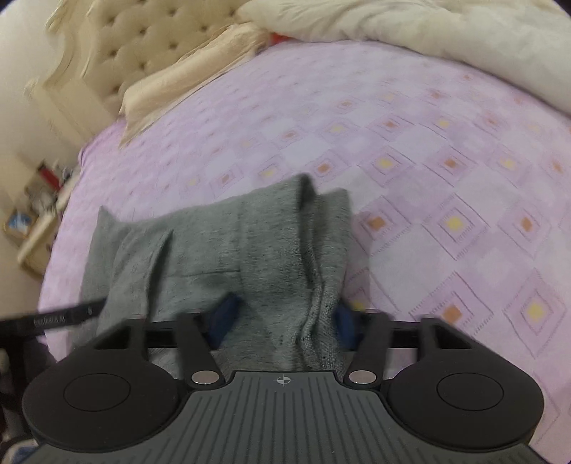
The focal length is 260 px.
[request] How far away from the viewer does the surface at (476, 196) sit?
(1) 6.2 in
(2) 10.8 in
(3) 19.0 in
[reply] (1) 6.2 in
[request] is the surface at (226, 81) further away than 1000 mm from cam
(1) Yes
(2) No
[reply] (2) No
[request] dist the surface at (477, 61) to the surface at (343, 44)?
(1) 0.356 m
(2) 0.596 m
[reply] (1) 0.356 m
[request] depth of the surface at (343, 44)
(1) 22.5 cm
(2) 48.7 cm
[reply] (2) 48.7 cm
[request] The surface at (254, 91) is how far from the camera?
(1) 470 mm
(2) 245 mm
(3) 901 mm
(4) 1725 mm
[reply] (1) 470 mm
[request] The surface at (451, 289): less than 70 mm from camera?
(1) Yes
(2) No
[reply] (2) No
